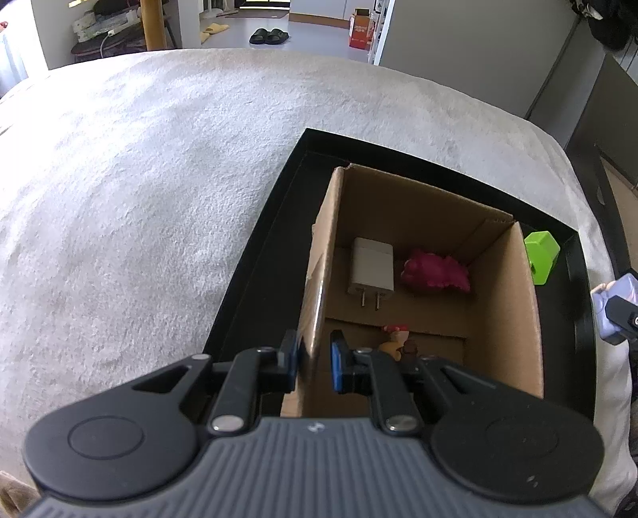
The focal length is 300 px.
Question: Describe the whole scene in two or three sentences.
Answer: A robot gripper is over an open cardboard box that sits in a black tray on a soft white cover. Inside the box are a white plug-in charger, a bumpy pink toy and a small figure with a red top, while a green block lies in the tray beside the box. A floor with dark footwear and a red box can be seen in the background.

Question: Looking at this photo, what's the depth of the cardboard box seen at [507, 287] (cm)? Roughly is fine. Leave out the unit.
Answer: 19

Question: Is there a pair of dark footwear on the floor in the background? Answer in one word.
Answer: Yes

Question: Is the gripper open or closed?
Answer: The gripper is open.

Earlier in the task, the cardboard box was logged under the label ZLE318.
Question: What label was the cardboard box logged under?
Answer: ZLE318

